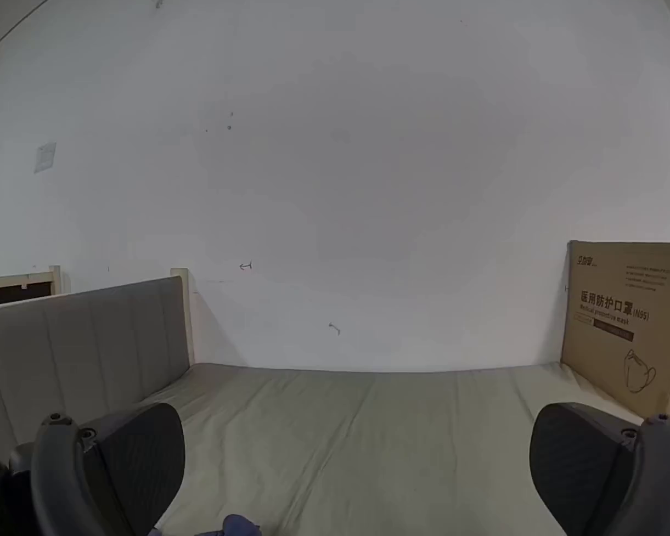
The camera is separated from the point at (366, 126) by 1.05 m.
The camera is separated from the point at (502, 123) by 0.99 m.
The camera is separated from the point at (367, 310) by 1.10 m.
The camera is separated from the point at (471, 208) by 1.04 m.
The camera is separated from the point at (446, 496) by 0.46 m.
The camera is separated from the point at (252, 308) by 1.15 m.
